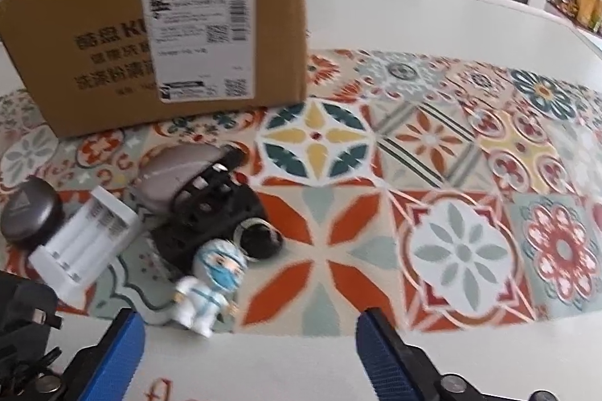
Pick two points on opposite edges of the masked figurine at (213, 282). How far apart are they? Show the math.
True span: about 5.0 cm
Edge pixels: (190, 329), (233, 243)
Span in pixels = sqrt((233 - 190)^2 + (329 - 243)^2) = 96 px
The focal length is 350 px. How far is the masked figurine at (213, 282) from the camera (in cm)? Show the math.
Distance from the camera = focal length * true span / span in pixels = 350 * 5.0 / 96 = 18.2 cm
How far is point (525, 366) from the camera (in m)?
0.141
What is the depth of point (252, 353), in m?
0.174
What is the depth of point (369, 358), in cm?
10.4
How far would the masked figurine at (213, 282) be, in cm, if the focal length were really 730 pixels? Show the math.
Distance from the camera = focal length * true span / span in pixels = 730 * 5.0 / 96 = 38.0 cm
